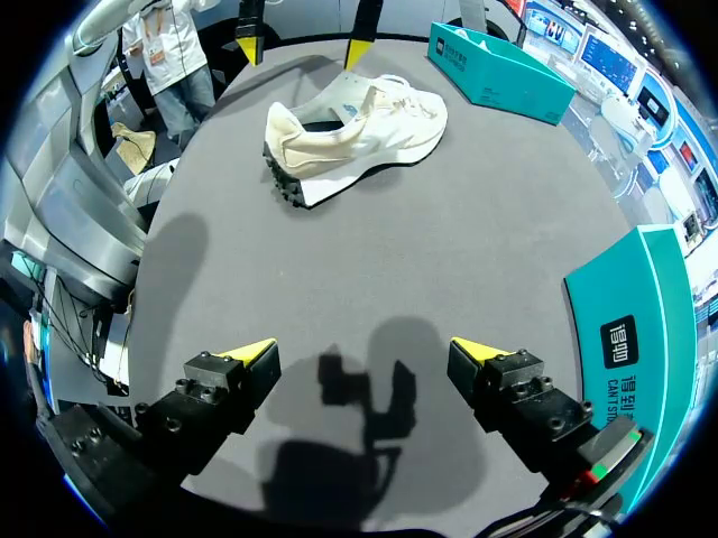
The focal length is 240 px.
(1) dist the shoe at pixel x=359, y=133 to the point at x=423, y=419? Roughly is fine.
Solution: About 296 mm, straight-line.
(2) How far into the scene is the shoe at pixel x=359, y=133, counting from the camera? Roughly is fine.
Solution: Roughly 232 mm from the viewpoint.
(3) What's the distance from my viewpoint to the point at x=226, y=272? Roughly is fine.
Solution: That's 243 mm.
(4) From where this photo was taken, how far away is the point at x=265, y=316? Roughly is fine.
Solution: 223 mm or so.
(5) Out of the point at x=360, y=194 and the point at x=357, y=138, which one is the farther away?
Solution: It's the point at x=360, y=194.
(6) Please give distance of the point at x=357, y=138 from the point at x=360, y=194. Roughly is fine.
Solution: My estimate is 74 mm.
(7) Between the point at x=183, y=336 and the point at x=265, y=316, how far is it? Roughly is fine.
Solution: Around 115 mm.
